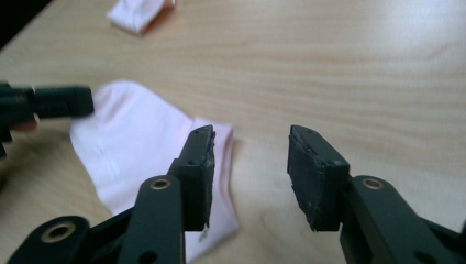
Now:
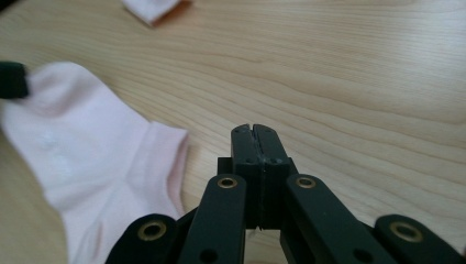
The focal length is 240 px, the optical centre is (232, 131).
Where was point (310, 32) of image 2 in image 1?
[286, 10]
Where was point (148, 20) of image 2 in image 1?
[137, 30]
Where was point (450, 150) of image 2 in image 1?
[426, 81]
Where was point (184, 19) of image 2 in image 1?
[169, 23]
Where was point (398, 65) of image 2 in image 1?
[370, 21]
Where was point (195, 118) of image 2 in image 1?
[195, 104]
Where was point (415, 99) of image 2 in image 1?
[390, 46]
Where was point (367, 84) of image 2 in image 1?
[345, 42]
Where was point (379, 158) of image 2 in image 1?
[366, 102]
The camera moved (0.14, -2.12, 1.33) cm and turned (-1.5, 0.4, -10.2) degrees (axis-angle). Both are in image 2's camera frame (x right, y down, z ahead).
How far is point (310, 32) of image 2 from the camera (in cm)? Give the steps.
Same point in image 1: (286, 10)
Lens distortion: small
With the camera's turn undone = (286, 10) rotated by (1.5, -0.4, 10.2) degrees = (306, 14)
Parallax in y = 14 - 32 = -18 px
Pixels from centre = 14 - 131 = -117 px
Depth = (focal length · move down - pixels from centre · move ahead) / parallax = (240 · (-2.12) - (-117) · 1.33) / (-18) = (-508.8 - (-155.61)) / (-18) = -353.19 / (-18) = 19.6 cm
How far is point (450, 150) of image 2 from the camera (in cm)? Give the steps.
Same point in image 1: (426, 81)
Lens distortion: small
With the camera's turn undone = (426, 81) rotated by (1.5, -0.4, 10.2) degrees = (430, 110)
Parallax in y = 110 - 150 = -40 px
Pixels from centre = 110 - 131 = -21 px
Depth = (focal length · move down - pixels from centre · move ahead) / parallax = (240 · (-2.12) - (-21) · 1.33) / (-40) = (-508.8 - (-27.93)) / (-40) = -480.87 / (-40) = 12.0 cm
